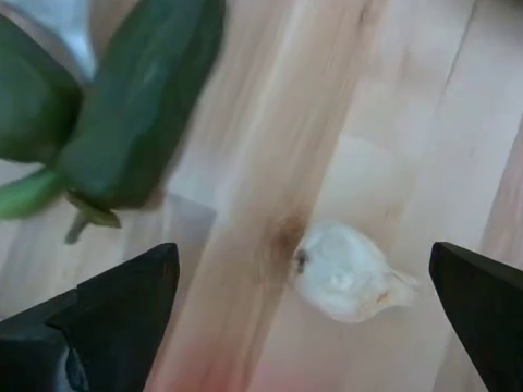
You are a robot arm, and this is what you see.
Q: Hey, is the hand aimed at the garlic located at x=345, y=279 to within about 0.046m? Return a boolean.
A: true
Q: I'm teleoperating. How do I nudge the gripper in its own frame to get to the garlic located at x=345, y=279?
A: right by 0.018m, down by 0.021m and forward by 0.022m
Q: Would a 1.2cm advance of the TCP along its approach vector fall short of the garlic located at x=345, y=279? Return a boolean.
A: true
